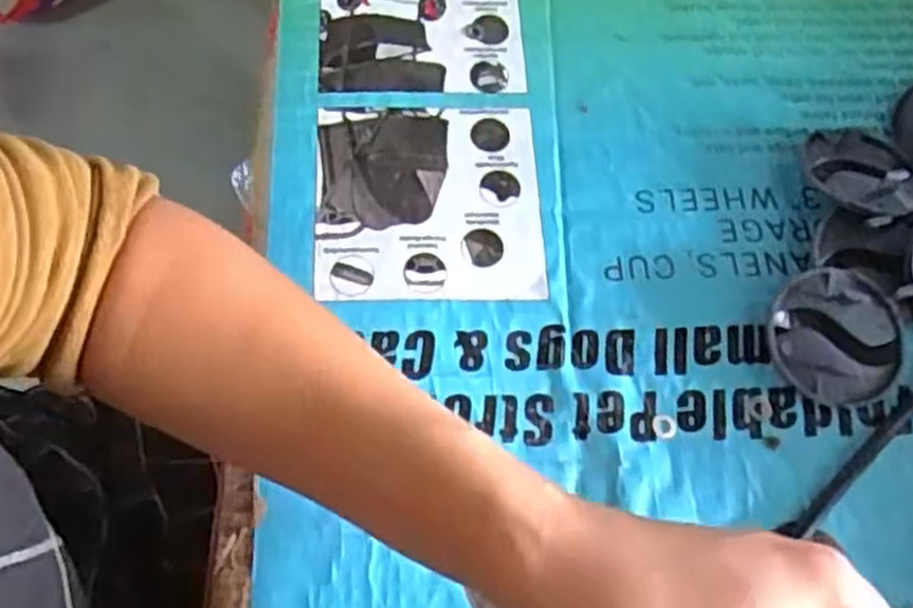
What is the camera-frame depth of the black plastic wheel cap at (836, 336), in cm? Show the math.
Edges: (835, 267), (835, 407)
True span across the view ≈ 6.0 cm
Span in the image = 407 - 267 = 140 px
Focal length ≈ 840 px
Distance = focal length × true span / span in the image = 840 × 6.0 / 140 = 36.0 cm
